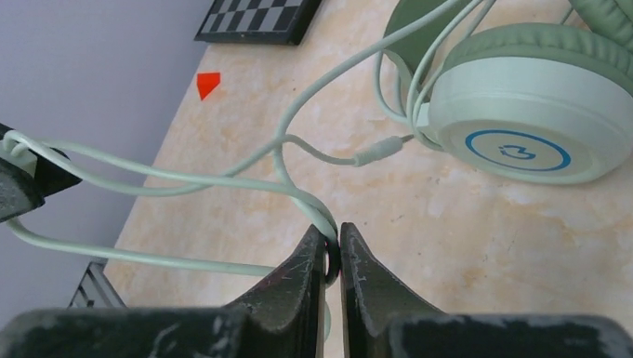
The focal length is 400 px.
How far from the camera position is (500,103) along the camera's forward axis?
0.17 m

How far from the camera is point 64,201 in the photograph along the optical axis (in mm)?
675

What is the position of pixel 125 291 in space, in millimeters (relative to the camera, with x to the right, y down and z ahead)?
(-268, 159, 587)

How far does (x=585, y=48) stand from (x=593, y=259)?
4.43 inches

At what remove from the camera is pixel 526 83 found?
16.0cm

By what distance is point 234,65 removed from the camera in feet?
1.98

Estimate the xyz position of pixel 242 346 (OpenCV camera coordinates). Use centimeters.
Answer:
(-0.7, 1.5, 3.7)

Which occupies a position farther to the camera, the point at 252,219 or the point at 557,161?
the point at 252,219

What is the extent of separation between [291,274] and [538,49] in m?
0.14

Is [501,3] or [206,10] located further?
[206,10]

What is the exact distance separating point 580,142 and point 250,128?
0.39 metres

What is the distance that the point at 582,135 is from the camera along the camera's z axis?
160mm

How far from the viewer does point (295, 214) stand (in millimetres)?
386

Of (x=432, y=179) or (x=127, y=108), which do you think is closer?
(x=432, y=179)

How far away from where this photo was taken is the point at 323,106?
0.41 metres

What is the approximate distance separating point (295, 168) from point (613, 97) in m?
0.29

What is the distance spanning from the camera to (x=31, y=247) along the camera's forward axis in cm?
66.4

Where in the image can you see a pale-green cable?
[185,178]
